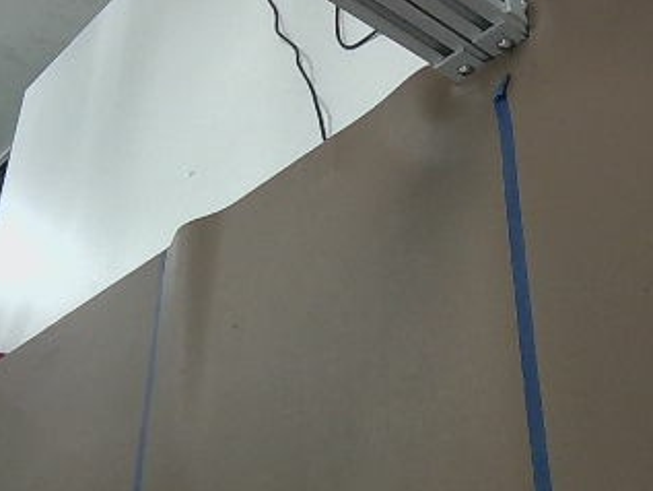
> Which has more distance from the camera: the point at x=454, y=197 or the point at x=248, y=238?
The point at x=248, y=238 sits farther back.
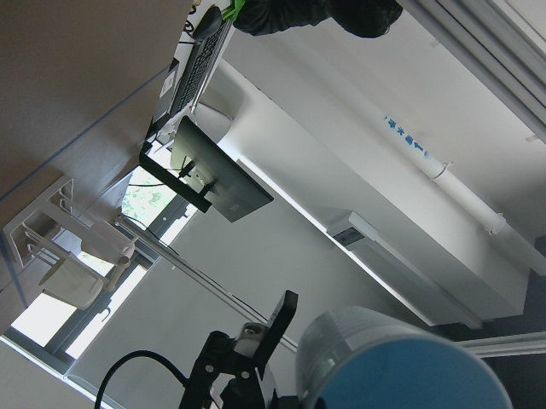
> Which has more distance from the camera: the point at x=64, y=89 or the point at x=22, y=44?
The point at x=64, y=89 sits farther back.
